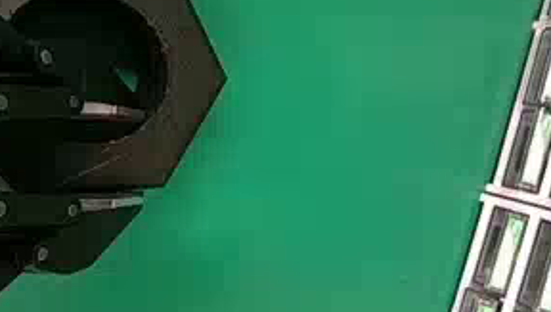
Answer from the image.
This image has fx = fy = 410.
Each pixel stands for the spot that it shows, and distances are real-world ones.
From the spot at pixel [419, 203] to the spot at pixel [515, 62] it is 166 millimetres.
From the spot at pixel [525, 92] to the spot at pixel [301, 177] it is 241 millimetres.
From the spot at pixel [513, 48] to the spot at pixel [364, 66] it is 178 millimetres.
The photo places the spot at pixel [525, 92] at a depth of 360 millimetres.
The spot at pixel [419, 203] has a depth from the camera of 329 millimetres.
